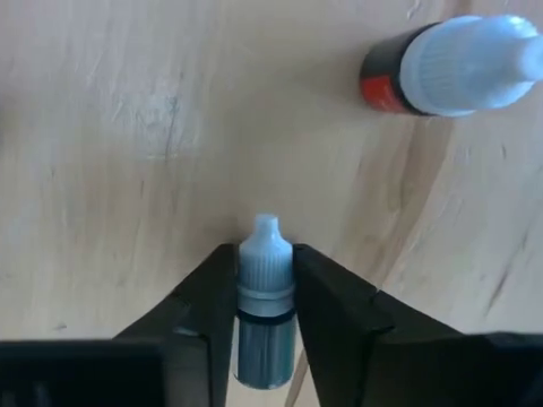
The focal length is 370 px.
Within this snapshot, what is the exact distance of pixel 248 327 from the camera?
98mm

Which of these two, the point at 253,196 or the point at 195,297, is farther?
the point at 253,196

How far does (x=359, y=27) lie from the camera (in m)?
0.10

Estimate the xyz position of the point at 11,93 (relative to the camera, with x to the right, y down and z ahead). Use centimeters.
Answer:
(-6.9, -3.0, 9.1)

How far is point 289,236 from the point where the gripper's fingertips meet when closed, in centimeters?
1.0

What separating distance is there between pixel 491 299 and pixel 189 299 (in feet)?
0.34

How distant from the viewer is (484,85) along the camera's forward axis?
6.4 cm

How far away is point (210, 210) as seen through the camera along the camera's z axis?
0.11 meters

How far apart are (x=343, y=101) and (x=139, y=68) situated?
5.5cm

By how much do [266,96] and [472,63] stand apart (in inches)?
1.97

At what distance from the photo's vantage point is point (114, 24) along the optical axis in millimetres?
90

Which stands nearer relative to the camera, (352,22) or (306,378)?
(352,22)

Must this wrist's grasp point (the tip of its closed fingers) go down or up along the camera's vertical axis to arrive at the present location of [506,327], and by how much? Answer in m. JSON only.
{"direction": "down", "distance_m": 0.023}

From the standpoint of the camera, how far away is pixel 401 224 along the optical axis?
115 mm

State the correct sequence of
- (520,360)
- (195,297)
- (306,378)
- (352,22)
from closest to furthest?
(520,360), (195,297), (352,22), (306,378)

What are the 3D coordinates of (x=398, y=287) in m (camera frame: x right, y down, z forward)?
(0.040, 0.027, 0.122)

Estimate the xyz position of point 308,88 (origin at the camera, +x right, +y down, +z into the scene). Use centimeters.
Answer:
(1.0, -3.1, 10.0)

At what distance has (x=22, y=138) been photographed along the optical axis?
0.10 meters

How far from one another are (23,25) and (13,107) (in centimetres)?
2.1

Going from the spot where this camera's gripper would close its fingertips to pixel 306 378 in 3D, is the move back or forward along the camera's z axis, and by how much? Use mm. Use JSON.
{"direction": "forward", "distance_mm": 19}

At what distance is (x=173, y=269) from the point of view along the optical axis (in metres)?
0.11

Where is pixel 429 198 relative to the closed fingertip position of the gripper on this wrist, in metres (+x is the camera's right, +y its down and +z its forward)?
(0.047, -0.020, 0.004)

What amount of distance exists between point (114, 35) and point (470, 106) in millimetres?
83

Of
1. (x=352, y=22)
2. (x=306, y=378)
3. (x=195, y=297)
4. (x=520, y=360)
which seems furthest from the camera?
(x=306, y=378)

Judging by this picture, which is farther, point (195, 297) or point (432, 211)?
point (432, 211)

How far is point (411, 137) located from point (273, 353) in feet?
0.23

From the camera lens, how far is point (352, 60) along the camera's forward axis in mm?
100
